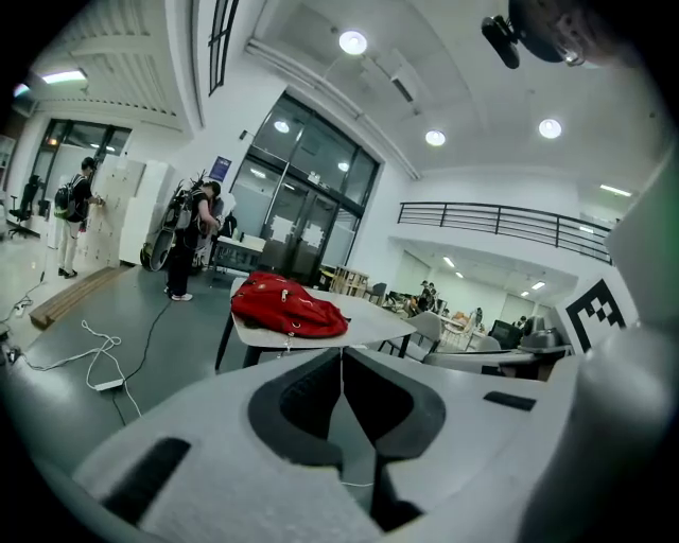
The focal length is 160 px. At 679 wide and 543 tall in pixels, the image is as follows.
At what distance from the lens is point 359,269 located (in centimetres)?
476.4

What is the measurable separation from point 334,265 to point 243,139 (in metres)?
3.806

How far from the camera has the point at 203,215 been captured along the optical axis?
4.374 feet

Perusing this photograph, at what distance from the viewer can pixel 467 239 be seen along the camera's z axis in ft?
11.130

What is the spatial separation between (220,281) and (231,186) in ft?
6.086

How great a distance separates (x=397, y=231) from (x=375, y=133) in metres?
3.048

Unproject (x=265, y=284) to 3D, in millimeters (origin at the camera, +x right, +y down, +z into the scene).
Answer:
(-272, 50, 558)

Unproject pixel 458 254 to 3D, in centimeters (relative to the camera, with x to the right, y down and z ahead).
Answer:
(346.3, -50.3, 403.4)

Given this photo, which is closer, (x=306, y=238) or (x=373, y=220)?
(x=306, y=238)

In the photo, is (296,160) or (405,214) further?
(405,214)

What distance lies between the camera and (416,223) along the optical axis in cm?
464.5

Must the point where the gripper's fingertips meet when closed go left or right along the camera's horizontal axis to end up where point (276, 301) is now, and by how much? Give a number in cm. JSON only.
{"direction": "left", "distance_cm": 22.1}

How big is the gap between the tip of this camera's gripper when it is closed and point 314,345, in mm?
453

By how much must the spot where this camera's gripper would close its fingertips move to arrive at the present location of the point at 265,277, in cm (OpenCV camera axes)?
(-34.1, -2.6, 57.4)

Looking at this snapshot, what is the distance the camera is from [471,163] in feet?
10.995

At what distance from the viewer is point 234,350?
1166mm

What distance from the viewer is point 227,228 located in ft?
8.054

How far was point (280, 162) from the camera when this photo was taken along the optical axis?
9.950 feet

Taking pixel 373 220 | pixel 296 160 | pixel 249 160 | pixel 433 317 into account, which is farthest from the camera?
pixel 373 220

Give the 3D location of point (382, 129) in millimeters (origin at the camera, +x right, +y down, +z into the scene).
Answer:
(1222, -4055, 3632)

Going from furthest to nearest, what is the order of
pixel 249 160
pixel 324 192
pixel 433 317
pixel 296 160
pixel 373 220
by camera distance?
pixel 373 220
pixel 324 192
pixel 296 160
pixel 249 160
pixel 433 317

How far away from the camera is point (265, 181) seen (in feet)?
10.070

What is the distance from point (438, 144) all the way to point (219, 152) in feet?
16.871

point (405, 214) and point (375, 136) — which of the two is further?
point (405, 214)

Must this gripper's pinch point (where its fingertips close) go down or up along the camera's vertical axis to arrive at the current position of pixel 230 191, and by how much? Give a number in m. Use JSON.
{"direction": "up", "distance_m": 1.681}

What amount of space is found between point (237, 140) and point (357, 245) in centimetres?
383.5

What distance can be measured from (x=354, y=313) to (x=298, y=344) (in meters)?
0.564
